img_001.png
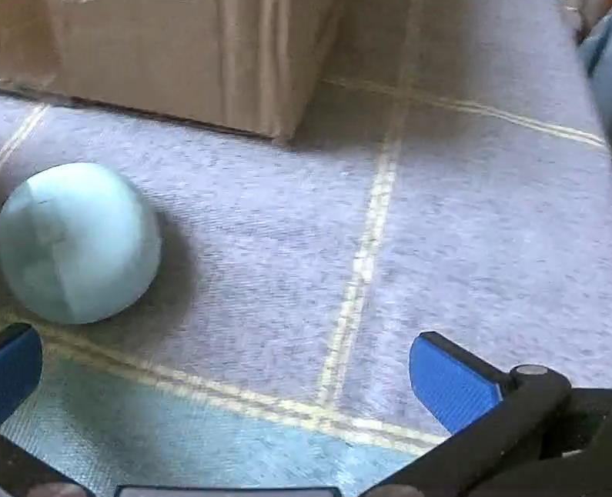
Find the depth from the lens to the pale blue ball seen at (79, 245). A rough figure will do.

160 mm

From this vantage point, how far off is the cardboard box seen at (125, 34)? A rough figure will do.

191 mm

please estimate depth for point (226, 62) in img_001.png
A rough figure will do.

192 mm

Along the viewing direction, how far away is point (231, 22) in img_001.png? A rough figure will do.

178 mm

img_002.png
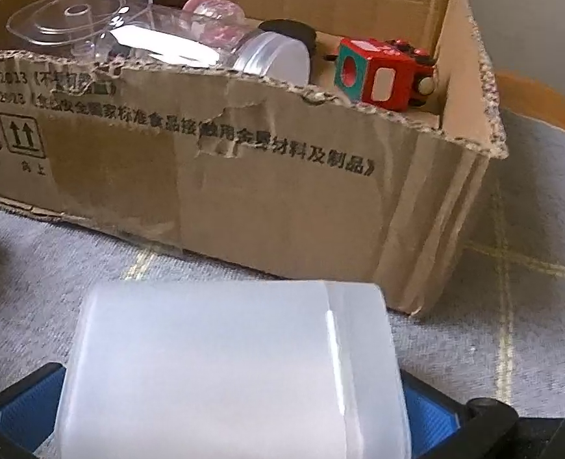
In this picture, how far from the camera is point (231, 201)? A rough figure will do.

161 mm

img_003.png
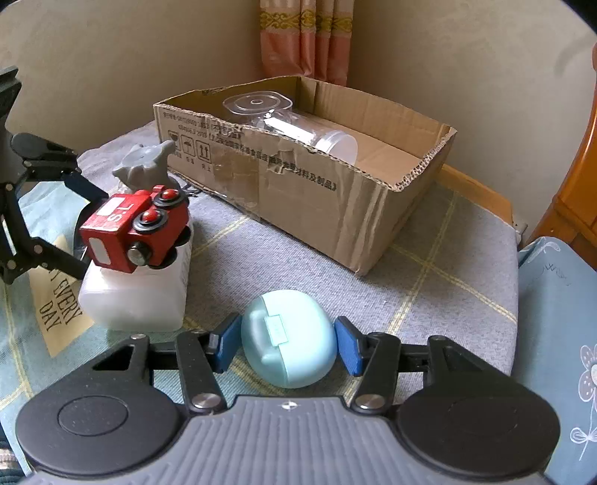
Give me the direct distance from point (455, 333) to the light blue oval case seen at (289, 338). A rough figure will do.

130 mm

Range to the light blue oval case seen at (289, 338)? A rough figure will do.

125 mm

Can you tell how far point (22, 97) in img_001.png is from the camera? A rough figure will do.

230 mm

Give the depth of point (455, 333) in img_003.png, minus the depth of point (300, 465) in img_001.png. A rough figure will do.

22 mm

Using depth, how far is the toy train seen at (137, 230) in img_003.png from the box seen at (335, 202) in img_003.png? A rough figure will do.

116 mm

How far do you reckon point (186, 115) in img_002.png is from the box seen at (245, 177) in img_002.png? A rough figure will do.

27 mm

